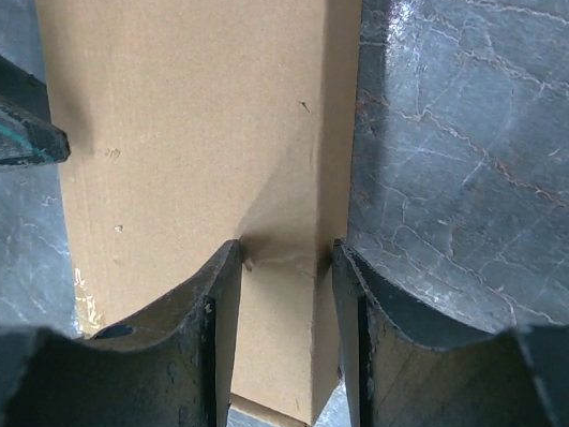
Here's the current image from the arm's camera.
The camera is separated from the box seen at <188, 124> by 5.7 inches.
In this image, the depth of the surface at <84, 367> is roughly 1.7 inches.
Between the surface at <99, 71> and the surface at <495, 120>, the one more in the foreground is the surface at <495, 120>.
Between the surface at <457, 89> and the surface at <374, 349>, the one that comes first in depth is the surface at <374, 349>.
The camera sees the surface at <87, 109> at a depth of 6.6 inches.
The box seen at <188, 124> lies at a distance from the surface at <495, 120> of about 4.0 inches.
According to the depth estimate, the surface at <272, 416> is 6.6 inches from the camera.
